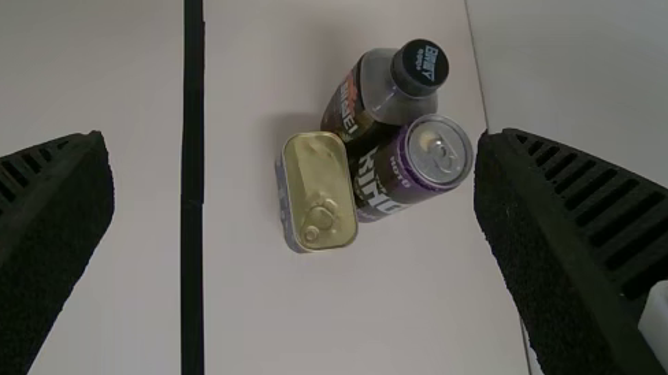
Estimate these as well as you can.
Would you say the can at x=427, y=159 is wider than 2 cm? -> Yep
